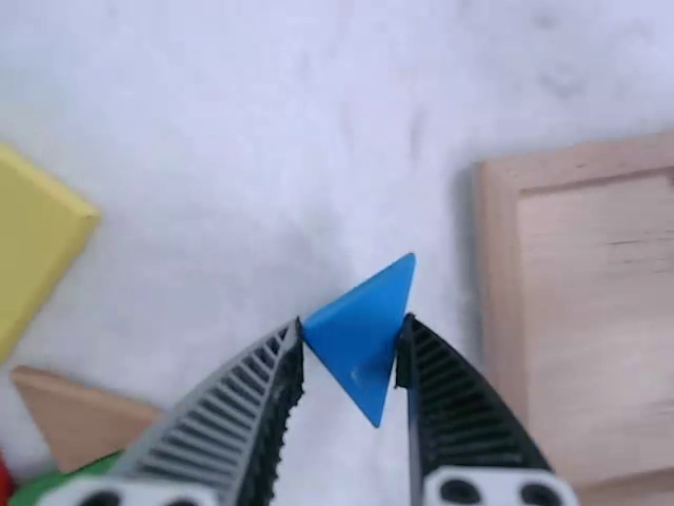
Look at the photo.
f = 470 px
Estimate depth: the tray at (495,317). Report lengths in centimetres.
14.2

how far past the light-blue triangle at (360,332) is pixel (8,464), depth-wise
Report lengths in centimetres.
2.9

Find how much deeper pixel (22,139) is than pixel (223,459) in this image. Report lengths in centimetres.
5.0

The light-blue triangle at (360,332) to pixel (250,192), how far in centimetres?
5.2

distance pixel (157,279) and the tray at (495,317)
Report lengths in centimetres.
10.0

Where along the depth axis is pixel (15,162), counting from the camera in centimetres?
12.8

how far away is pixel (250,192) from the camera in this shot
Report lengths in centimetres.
13.6

